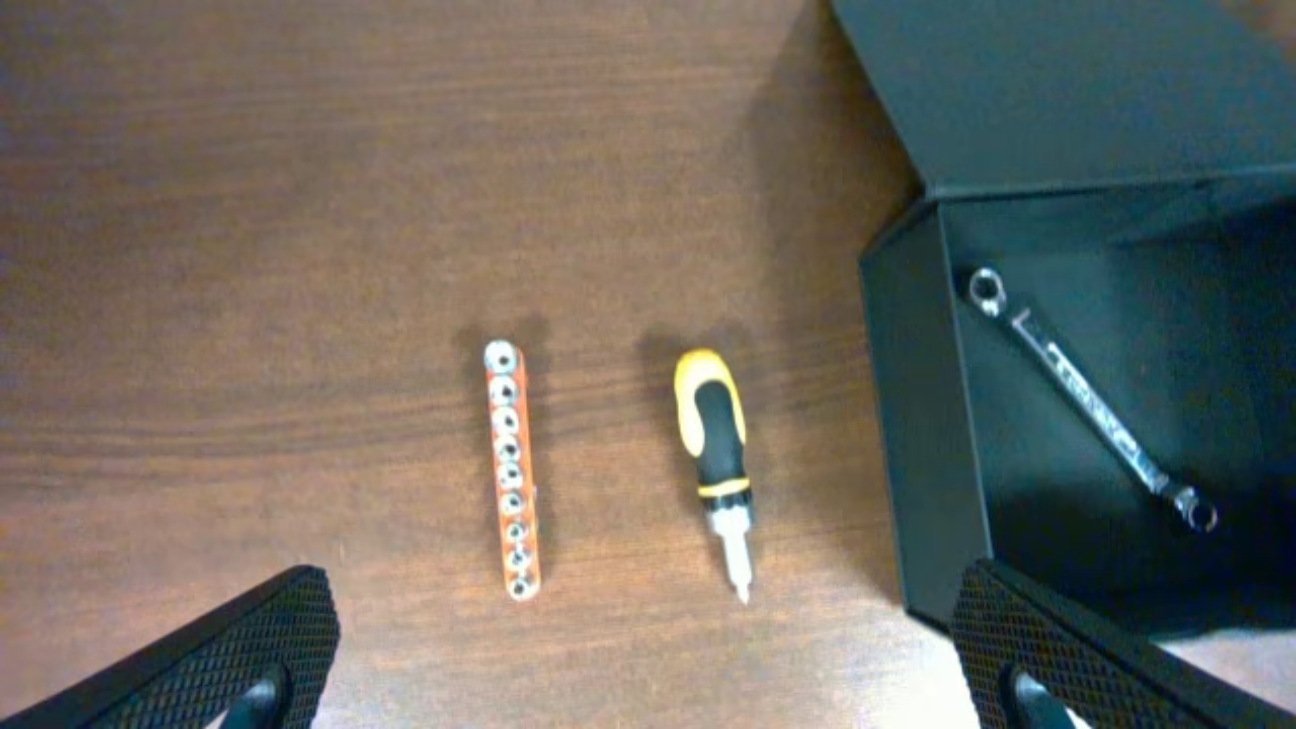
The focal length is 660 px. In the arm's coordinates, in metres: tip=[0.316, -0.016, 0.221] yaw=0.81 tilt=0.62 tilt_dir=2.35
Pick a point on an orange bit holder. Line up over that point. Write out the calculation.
Orange bit holder: pixel (513, 470)
Where the gripper would land: (638, 514)
Error right in the image: about -0.058 m
Error up in the image: about 0.021 m
Image right, in the arm's axes = (cos(yaw), sin(yaw)) = (cos(0.81), sin(0.81)) = (0.689, 0.724)
Image up, in the arm's axes = (-sin(yaw), cos(yaw)) = (-0.724, 0.689)
Move = error right * image right + error up * image up = -0.058 * (0.689, 0.724) + 0.021 * (-0.724, 0.689) = (-0.055, -0.028) m
New position = tip + move = (0.316, -0.016) + (-0.055, -0.028) = (0.261, -0.044) m
Length of the move = sqrt((-0.055)^2 + (-0.028)^2) = 0.062 m
Already lined up (within 0.02 m)? 0.062 >= 0.02, so no
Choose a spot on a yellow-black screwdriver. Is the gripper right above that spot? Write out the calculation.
Yellow-black screwdriver: pixel (713, 456)
Where the gripper would land: (638, 514)
Error right in the image: about 0.035 m
Error up in the image: about 0.027 m
Image right, in the arm's axes = (cos(yaw), sin(yaw)) = (cos(0.81), sin(0.81)) = (0.689, 0.724)
Image up, in the arm's axes = (-sin(yaw), cos(yaw)) = (-0.724, 0.689)
Move = error right * image right + error up * image up = 0.035 * (0.689, 0.724) + 0.027 * (-0.724, 0.689) = (0.005, 0.044) m
New position = tip + move = (0.316, -0.016) + (0.005, 0.044) = (0.321, 0.028) m
Length of the move = sqrt(0.005^2 + 0.044^2) = 0.044 m
Lined up (within 0.02 m)? 0.044 >= 0.02, so no
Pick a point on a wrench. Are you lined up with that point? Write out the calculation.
Wrench: pixel (1086, 406)
Where the gripper would land: (638, 514)
Error right in the image: about 0.225 m
Error up in the image: about 0.054 m
Image right, in the arm's axes = (cos(yaw), sin(yaw)) = (cos(0.81), sin(0.81)) = (0.689, 0.724)
Image up, in the arm's axes = (-sin(yaw), cos(yaw)) = (-0.724, 0.689)
Move = error right * image right + error up * image up = 0.225 * (0.689, 0.724) + 0.054 * (-0.724, 0.689) = (0.116, 0.200) m
New position = tip + move = (0.316, -0.016) + (0.116, 0.200) = (0.432, 0.184) m
Length of the move = sqrt(0.116^2 + 0.200^2) = 0.231 m
Lined up (within 0.02 m)? 0.231 >= 0.02, so no
